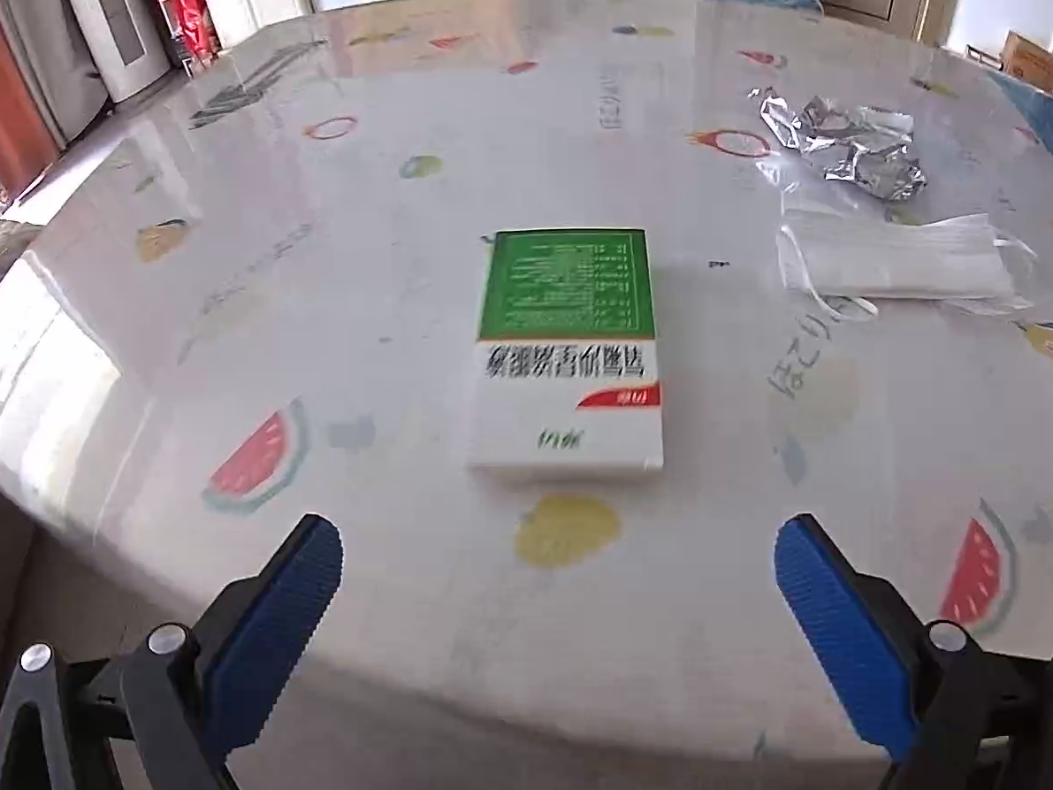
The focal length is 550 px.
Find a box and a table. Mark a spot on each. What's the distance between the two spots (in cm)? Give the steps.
Box: pixel (570, 349), depth ≈ 19.7 cm
Table: pixel (202, 321), depth ≈ 25.0 cm
Gap in the image plane ≈ 19.8 cm
Depth gap = 25.0 − 19.7 = 5.3 cm
Straight-line distance = √(gap in the image plane² + depth gap²) = √(19.8² + 5.3²) = 20.5 cm
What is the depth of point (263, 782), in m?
0.128
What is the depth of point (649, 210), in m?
0.272
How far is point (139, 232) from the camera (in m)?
0.314
